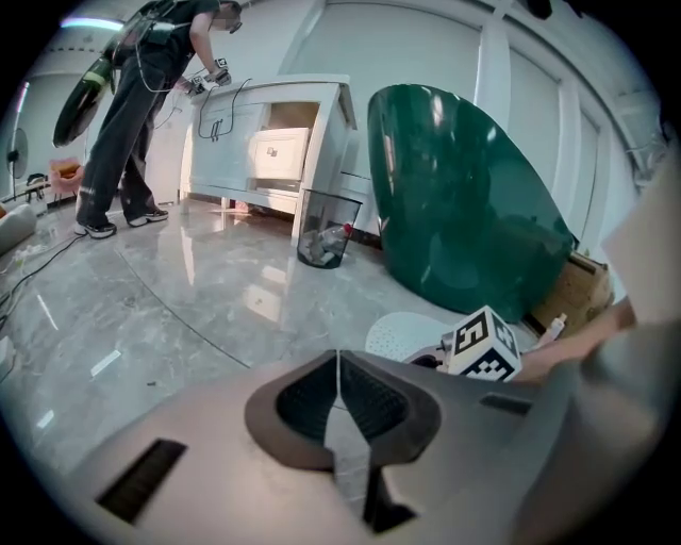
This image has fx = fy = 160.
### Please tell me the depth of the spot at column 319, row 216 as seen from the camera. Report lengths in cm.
Approximately 55.0 centimeters.

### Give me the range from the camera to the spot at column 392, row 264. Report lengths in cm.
Depth: 66.0 centimeters.

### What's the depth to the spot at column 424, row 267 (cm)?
Somewhere near 54.5 centimeters.

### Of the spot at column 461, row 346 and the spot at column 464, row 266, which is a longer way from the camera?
The spot at column 464, row 266 is the more distant one.

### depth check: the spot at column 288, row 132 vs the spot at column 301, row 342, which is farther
the spot at column 288, row 132

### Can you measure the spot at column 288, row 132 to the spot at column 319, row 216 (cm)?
I get 39.8 centimeters.

